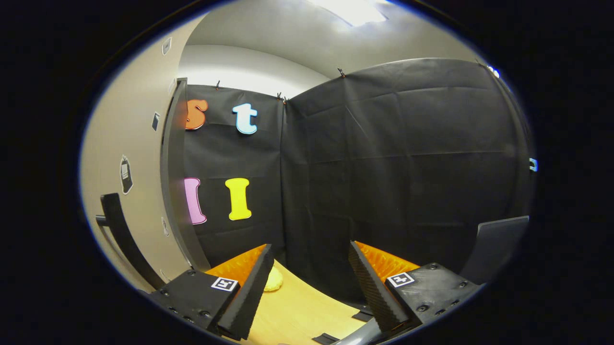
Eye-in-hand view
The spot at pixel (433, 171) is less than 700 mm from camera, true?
Yes
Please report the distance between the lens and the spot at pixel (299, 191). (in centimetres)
93.5 cm
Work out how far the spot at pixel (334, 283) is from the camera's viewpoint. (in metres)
0.743 m
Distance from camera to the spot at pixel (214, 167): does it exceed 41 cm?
Yes
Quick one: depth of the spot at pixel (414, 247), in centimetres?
48.0 cm
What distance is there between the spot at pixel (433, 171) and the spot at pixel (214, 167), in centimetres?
105.3 cm
